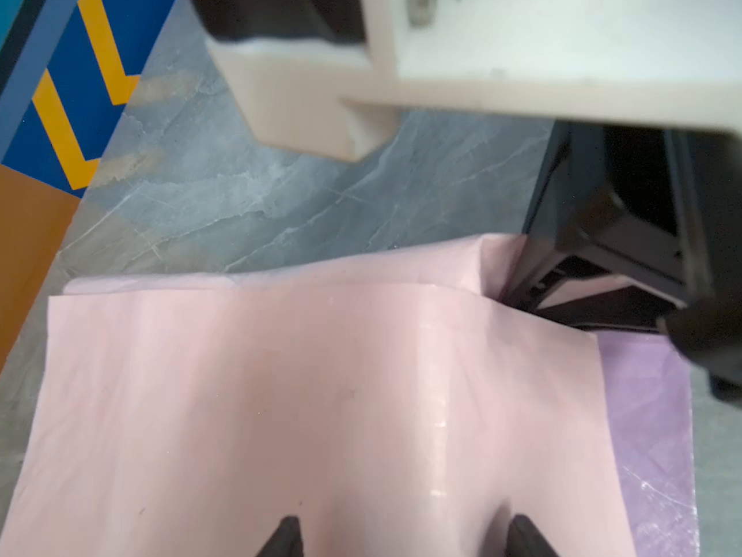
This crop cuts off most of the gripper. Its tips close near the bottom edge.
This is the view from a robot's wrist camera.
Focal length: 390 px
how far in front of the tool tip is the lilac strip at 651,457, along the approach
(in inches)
1.7 in

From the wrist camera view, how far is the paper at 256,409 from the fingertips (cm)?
6.2 cm

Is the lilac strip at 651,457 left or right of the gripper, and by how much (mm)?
92 mm right

